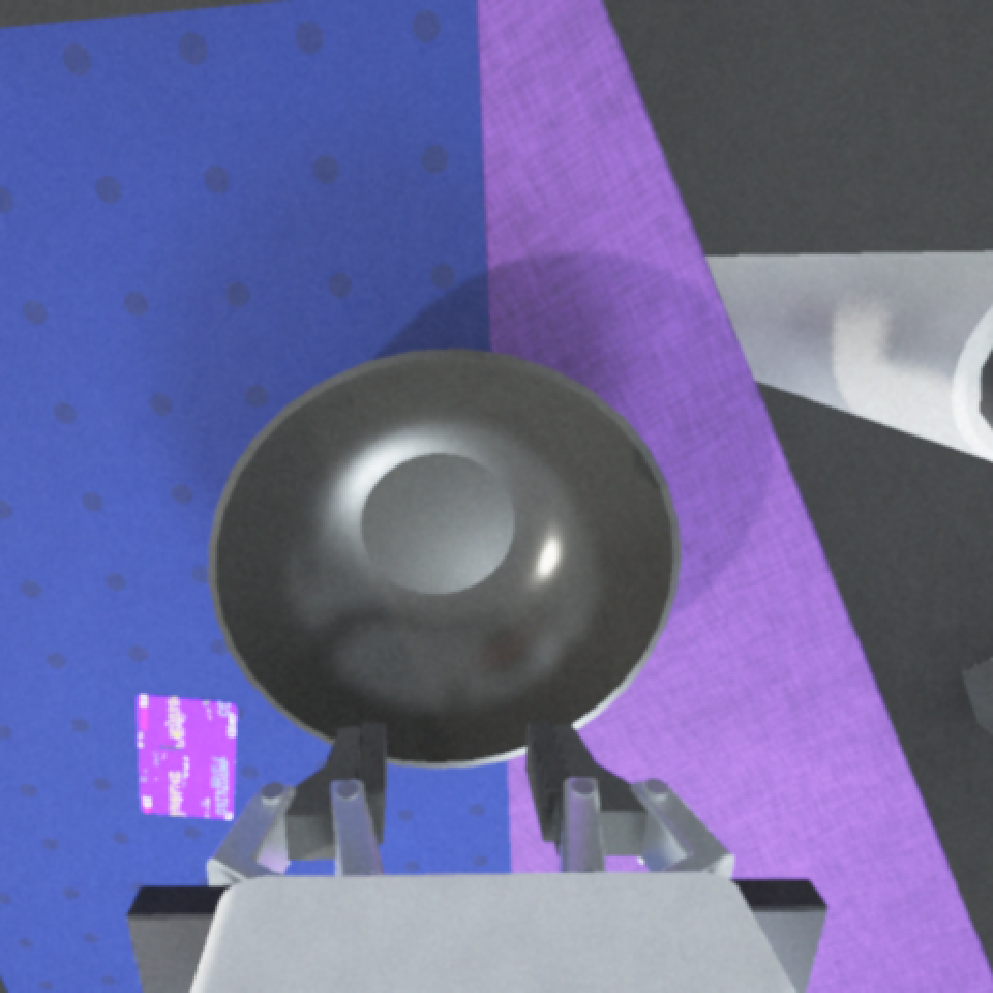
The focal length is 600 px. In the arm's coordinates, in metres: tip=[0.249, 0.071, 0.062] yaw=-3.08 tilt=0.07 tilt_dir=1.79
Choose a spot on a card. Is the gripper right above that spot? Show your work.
Card: at (187, 756)
Where the gripper would land: (431, 509)
Gap right in the image ≈ -0.138 m
Gap up in the image ≈ -0.151 m
Image right, in the arm's axes = (cos(yaw), sin(yaw)) = (cos(-3.08), sin(-3.08)) = (-0.998, -0.062)
Image up, in the arm's axes = (-sin(yaw), cos(yaw)) = (0.062, -0.998)
Move = gap right × image right + gap up × image up = -0.138 × (-0.998, -0.062) + (-0.151) × (0.062, -0.998) = (0.128, 0.159) m
Target = tip + move = (0.249, 0.071) + (0.128, 0.159) = (0.377, 0.230) m
Length of the move = √(0.128² + 0.159²) = 0.204 m
Lined up (within 0.02 m)? 0.204 ≥ 0.02, so no
